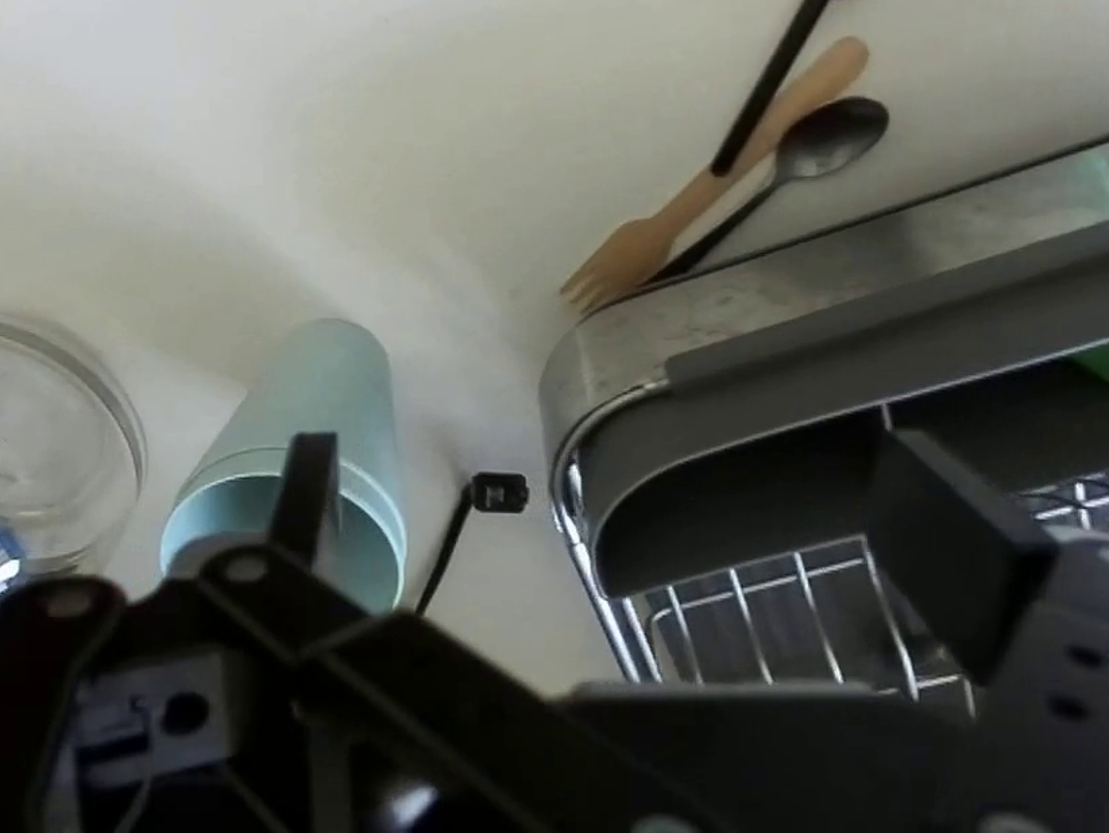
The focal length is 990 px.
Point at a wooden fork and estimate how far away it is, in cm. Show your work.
Position in the image: (626, 261)
Opposite edges: (579, 305), (856, 39)
Apparent size = √((856 - 579)² + (305 - 39)²) = 384 px
Actual size ≈ 15.5 cm
Distance from the camera = focal length · actual size / apparent size = 990 · 15.5 / 384 = 40.0 cm
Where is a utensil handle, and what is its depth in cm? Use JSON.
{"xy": [842, 61], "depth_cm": 39.3}
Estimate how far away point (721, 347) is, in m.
0.332
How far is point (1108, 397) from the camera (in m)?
0.313
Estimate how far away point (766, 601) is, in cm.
46.0
